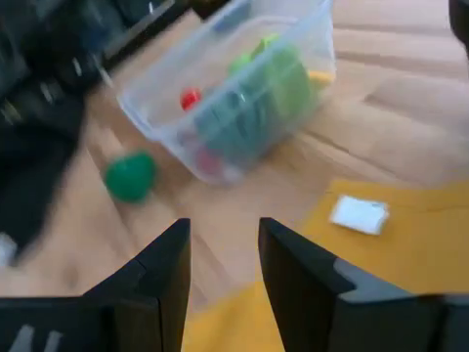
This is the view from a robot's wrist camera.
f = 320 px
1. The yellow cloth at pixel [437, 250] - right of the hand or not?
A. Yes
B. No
A.
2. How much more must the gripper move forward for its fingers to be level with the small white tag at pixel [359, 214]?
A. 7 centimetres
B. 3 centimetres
A.
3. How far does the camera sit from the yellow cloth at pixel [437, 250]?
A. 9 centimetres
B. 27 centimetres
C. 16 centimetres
C.
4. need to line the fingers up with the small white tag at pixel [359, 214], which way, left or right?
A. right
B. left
A.
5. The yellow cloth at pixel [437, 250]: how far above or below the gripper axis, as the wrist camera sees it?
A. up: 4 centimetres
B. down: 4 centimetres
B.
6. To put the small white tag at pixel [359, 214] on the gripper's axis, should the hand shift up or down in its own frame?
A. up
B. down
B.
